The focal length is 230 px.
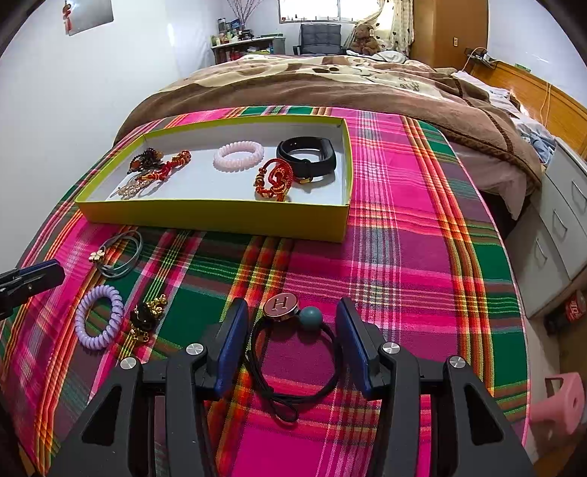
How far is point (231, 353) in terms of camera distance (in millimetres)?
80

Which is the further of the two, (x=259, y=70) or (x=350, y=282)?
(x=259, y=70)

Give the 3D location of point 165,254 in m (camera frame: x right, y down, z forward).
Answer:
(-0.096, 0.011, 0.156)

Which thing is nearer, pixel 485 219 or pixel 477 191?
pixel 485 219

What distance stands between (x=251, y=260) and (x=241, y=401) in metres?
0.087

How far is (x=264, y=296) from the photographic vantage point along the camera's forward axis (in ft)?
0.434

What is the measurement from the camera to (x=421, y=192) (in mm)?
188

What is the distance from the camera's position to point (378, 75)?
0.803m

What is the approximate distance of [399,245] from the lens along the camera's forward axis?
15.0cm

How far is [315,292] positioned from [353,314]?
0.120 feet

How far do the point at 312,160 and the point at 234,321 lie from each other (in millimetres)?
178

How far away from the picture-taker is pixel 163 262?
151 millimetres

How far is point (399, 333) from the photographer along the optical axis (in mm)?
112

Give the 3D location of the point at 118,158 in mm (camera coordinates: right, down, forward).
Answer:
(-228, -107, 226)

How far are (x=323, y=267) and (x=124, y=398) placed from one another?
0.126 m

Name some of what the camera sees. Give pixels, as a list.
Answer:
- black hair tie (292, 370)

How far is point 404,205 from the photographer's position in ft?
0.581

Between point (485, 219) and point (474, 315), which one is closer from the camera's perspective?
point (474, 315)
